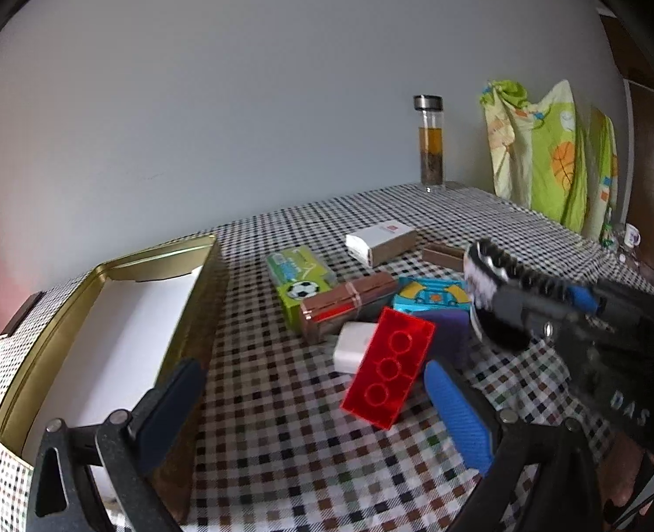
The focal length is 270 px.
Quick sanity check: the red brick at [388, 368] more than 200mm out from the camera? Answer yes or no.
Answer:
no
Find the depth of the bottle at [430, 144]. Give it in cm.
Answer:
49.1cm
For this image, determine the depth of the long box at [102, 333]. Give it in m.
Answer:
0.208m
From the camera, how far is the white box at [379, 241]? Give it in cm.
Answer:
28.4cm
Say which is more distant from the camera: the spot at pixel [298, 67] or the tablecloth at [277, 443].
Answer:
the spot at pixel [298, 67]
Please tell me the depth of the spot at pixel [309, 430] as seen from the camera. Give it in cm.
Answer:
13.5cm
